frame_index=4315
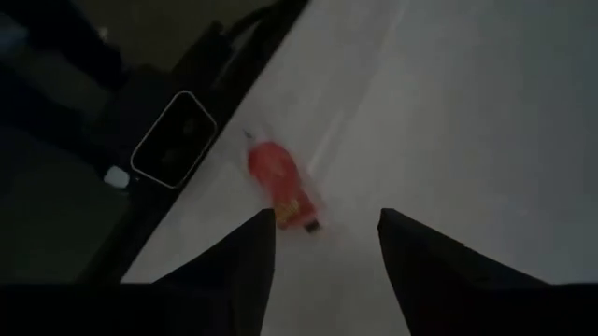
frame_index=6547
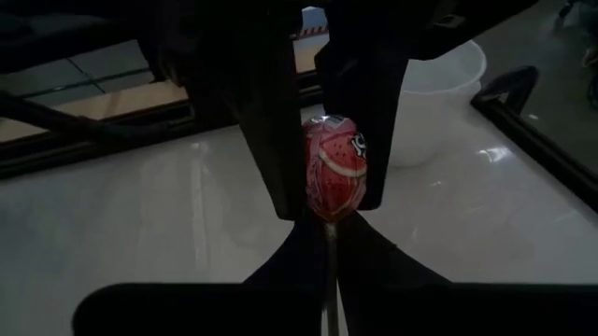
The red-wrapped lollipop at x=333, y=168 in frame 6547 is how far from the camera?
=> Around 9.1 cm
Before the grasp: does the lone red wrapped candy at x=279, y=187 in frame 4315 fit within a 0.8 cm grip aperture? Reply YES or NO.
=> NO
